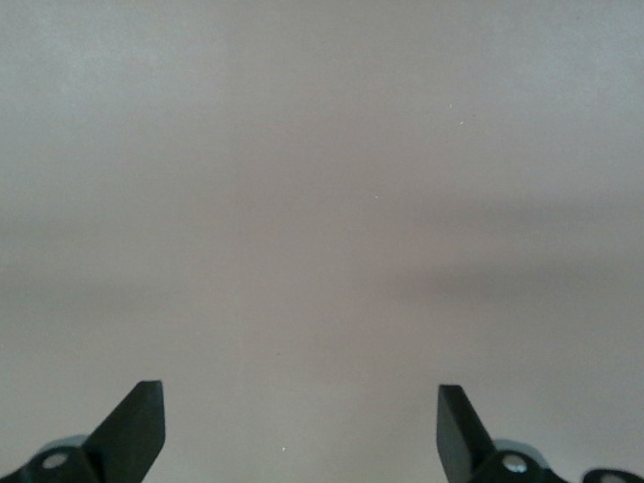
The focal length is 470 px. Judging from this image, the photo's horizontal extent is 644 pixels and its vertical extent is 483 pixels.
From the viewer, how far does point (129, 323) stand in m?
0.59

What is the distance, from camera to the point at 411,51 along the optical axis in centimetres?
49.9

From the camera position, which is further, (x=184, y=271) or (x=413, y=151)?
(x=184, y=271)

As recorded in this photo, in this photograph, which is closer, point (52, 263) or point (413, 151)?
point (413, 151)

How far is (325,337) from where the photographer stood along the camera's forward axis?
593 mm

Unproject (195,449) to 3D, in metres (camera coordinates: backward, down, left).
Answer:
(-0.641, 0.281, 0.170)

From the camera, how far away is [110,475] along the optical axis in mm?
119

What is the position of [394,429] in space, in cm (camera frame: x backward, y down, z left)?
(-62.8, 25.1, -9.7)

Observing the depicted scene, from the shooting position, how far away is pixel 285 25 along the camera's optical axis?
0.49 metres

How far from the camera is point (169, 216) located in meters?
0.55

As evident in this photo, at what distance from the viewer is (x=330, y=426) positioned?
0.63 meters

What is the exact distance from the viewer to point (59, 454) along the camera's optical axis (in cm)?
11.8

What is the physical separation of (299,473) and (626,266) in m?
0.51

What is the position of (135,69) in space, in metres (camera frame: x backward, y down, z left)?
(-0.508, -0.189, 0.205)

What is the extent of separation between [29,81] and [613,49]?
64.7 cm

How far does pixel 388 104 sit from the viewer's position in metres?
0.52

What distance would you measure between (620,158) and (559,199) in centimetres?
8.3

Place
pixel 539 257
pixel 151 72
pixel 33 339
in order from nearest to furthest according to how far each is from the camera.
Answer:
pixel 151 72, pixel 539 257, pixel 33 339

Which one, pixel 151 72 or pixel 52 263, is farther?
pixel 52 263

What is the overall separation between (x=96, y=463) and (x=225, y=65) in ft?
1.52

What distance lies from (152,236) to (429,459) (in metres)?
0.47

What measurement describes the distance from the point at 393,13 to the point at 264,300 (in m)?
0.36

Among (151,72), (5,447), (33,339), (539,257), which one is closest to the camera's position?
(151,72)
